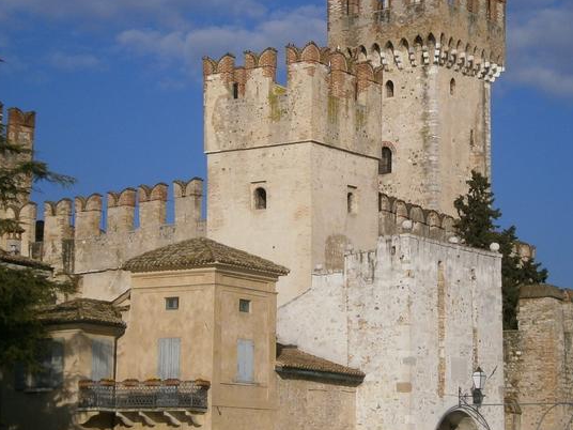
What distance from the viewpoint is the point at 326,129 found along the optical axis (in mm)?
42868

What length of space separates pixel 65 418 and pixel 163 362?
8.29 feet

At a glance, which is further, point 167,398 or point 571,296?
point 571,296

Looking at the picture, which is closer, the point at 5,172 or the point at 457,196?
the point at 5,172

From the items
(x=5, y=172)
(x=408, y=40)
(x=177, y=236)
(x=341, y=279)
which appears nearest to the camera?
(x=5, y=172)

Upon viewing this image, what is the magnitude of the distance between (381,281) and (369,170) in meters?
4.79

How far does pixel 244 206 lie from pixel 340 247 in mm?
2625

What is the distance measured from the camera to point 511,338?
45230 millimetres

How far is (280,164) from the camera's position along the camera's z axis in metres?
42.7

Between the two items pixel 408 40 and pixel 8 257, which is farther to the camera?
pixel 408 40

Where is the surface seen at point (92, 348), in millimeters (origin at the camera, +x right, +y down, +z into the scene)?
(-4249, 2916, 37931)

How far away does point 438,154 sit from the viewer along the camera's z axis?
190 ft

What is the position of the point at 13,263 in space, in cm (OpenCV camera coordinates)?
(-647, 115, 4106)

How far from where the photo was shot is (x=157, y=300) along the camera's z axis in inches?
1480

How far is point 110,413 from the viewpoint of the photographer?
37.1m

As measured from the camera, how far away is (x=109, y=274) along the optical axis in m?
51.7

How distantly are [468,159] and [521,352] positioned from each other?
1558cm

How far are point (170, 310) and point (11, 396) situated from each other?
14.0 feet

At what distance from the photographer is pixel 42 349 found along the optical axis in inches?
1488

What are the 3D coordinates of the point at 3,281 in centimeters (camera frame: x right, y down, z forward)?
(-524, 124, 3215)

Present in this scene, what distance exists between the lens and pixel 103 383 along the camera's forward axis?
3670 cm

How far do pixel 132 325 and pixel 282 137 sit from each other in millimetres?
7300

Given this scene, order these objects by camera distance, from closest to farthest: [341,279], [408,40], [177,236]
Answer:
[341,279] → [177,236] → [408,40]
